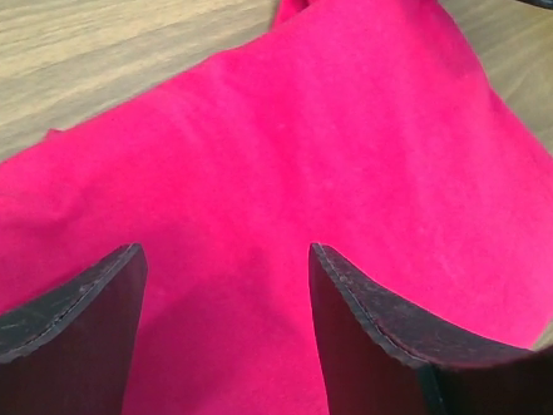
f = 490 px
How far into the scene is point (x=247, y=132), counting from the camera?
Options: 391 millimeters | 209 millimeters | 730 millimeters
Answer:
209 millimeters
How far into the scene is point (x=167, y=344), counting from the camera?
Options: 99 millimeters | 170 millimeters
Answer:
170 millimeters
How far into the scene is point (x=114, y=277), counting from the camera?
Options: 116 millimeters | 70 millimeters | 42 millimeters
Answer:
116 millimeters
How far into the scene is point (x=440, y=222), counting from the camera?
Options: 235 millimeters | 135 millimeters
Answer:
235 millimeters
How far into the scene is point (x=368, y=248), counting from the camera?
Options: 615 millimeters | 364 millimeters | 128 millimeters | 215 millimeters
Answer:
215 millimeters
How far into the scene is point (x=172, y=220), counting from the camera?
Options: 116 millimeters | 180 millimeters | 279 millimeters | 433 millimeters
Answer:
180 millimeters
Let me know the depth of point (x=366, y=306).
Options: 96 millimeters | 62 millimeters
Answer:
96 millimeters
